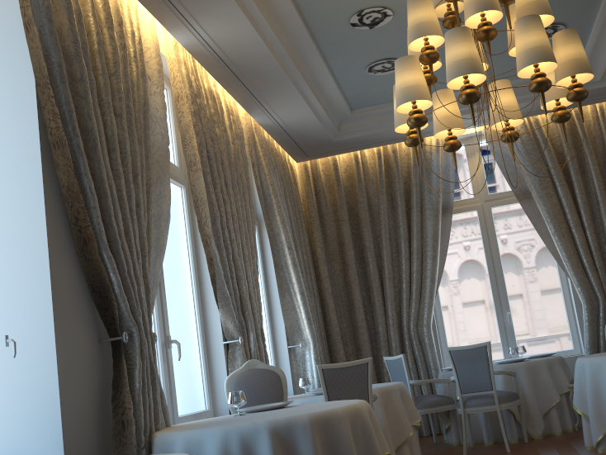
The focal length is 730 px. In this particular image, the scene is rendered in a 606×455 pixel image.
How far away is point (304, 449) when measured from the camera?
4155mm

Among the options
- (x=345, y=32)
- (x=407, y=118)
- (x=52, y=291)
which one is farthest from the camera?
(x=345, y=32)

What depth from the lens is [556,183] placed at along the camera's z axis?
9.82 meters

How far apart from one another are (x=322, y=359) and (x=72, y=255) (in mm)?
5365

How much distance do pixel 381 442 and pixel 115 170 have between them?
2498mm

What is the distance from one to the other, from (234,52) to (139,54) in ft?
3.95

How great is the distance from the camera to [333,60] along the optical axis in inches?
314

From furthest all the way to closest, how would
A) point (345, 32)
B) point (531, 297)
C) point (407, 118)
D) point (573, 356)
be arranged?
point (531, 297) → point (573, 356) → point (345, 32) → point (407, 118)

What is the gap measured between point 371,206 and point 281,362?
2.76 meters

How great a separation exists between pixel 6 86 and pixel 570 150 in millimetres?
7637

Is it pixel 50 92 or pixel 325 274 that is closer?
pixel 50 92

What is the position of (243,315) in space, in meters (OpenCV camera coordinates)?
(-0.57, 0.84, 7.03)

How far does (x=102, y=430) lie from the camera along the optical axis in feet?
14.7

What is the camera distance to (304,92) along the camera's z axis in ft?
26.9

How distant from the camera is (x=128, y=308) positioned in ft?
15.1

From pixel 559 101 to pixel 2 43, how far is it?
397 centimetres

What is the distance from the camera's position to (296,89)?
26.1ft

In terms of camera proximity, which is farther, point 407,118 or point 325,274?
point 325,274

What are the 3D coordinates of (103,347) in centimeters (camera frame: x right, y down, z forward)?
(-127, 76, 468)

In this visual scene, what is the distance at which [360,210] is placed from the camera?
34.1ft

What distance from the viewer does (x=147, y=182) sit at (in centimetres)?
550

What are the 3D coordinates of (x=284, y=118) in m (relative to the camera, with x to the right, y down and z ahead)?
(-0.22, -1.30, 8.80)

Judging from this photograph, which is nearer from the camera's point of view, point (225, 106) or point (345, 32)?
point (345, 32)
